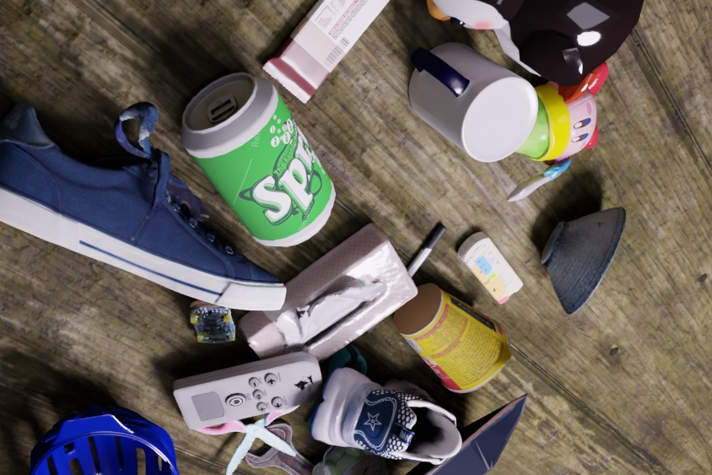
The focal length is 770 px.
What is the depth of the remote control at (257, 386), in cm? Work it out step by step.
Opposite edges: (177, 406), (321, 372)
Actual span across the line of sight ≈ 15.5 cm
Span in pixels = √((321 - 177)² + (406 - 372)²) = 148 px
Depth = focal length · actual span / span in pixels = 770 · 15.5 / 148 = 80.6 cm
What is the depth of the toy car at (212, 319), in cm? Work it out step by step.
Opposite edges: (189, 321), (234, 321)
Actual span across the line of sight ≈ 4.4 cm
Span in pixels = 234 - 189 = 45 px
Depth = focal length · actual span / span in pixels = 770 · 4.4 / 45 = 75.3 cm
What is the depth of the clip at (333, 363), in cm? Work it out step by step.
Opposite edges: (307, 421), (367, 364)
Actual span across the line of sight ≈ 9.8 cm
Span in pixels = √((367 - 307)² + (421 - 364)²) = 83 px
Depth = focal length · actual span / span in pixels = 770 · 9.8 / 83 = 90.9 cm
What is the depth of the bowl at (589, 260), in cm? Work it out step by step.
Opposite edges: (620, 207), (566, 313)
Actual span across the line of sight ≈ 13.9 cm
Span in pixels = √((620 - 566)² + (313 - 207)²) = 119 px
Depth = focal length · actual span / span in pixels = 770 · 13.9 / 119 = 89.9 cm
